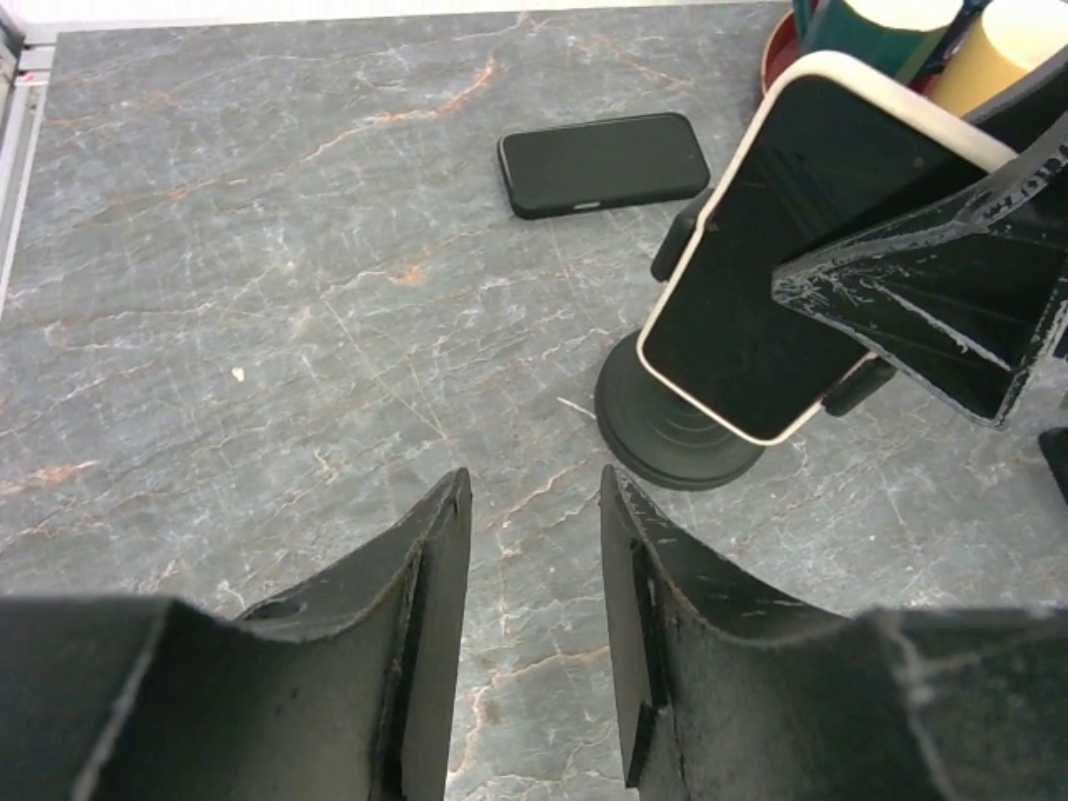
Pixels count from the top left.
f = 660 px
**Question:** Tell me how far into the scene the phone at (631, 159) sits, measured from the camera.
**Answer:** about 48.5 cm

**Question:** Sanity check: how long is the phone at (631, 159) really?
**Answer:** about 15.1 cm

